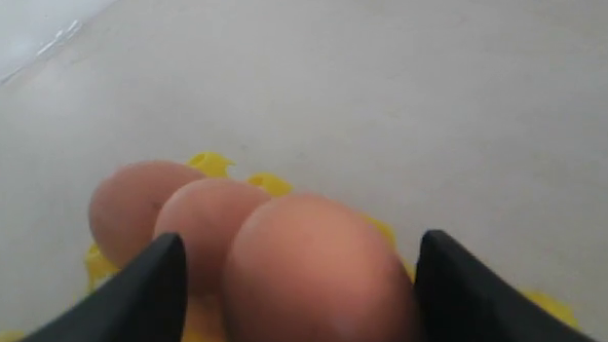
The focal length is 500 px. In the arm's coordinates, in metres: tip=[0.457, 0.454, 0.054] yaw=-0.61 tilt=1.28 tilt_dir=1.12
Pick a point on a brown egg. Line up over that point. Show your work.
Brown egg: at (324, 297)
Going straight down, the gripper lands at: (299, 266)
Gap right in the image ≈ 0.012 m
Gap up in the image ≈ -0.021 m
Image right, in the arm's axes = (cos(yaw), sin(yaw)) = (cos(-0.61), sin(-0.61)) = (0.820, -0.573)
Image up, in the arm's axes = (-sin(yaw), cos(yaw)) = (0.573, 0.820)
Move = gap right × image right + gap up × image up = 0.012 × (0.820, -0.573) + (-0.021) × (0.573, 0.820) = (-0.002, -0.024) m
Goal = tip + move = (0.457, 0.454) + (-0.002, -0.024) = (0.455, 0.430) m
Distance to move = √((-0.002)² + (-0.024)²) = 0.024 m
Already lined up (within 0.02 m)? 0.024 ≥ 0.02, so no
